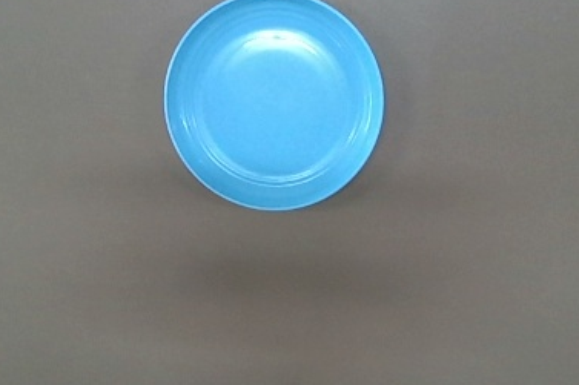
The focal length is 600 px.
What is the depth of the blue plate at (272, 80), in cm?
53.9
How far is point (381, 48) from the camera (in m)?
0.54
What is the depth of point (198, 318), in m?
0.61
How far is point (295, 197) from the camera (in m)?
0.56
